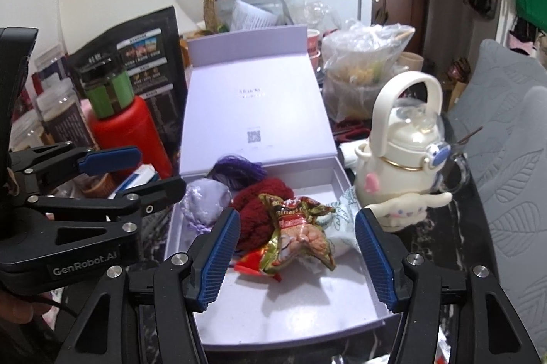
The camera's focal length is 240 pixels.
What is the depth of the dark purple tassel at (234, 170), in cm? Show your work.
Physical size ≈ 5.8 cm
Opposite edges: (217, 161), (256, 182)
Apparent size = √((256 − 217)² + (182 − 161)²) = 44 px
Depth = focal length × physical size ÷ apparent size = 240 × 5.8 ÷ 44 = 31.6 cm
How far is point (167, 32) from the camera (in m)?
0.320
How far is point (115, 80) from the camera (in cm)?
23.6
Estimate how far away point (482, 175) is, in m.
0.384
